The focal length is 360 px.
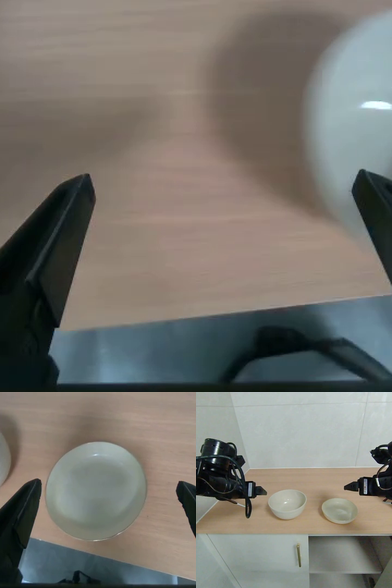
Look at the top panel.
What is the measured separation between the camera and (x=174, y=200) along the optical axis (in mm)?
250

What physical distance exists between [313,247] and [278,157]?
0.227 feet

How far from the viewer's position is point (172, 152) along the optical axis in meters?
0.25

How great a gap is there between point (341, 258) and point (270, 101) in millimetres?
124

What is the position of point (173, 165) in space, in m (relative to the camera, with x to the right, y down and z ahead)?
(-0.016, -0.021, 0.253)

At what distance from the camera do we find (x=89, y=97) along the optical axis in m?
0.25

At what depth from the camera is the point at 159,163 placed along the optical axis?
252 millimetres

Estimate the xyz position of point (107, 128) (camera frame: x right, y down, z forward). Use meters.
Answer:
(-0.063, -0.048, 0.253)

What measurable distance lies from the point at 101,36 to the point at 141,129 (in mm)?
74

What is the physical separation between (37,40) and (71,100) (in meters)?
0.05

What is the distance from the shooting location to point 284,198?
0.837 feet

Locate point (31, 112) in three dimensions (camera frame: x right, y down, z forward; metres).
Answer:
(-0.115, -0.058, 0.250)

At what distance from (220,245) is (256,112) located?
3.94 inches

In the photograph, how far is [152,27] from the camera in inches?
10.31

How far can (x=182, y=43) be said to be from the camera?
0.861 feet

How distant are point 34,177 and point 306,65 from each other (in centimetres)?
21.3

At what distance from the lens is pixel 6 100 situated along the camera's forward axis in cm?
24.9

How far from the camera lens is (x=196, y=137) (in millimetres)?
256
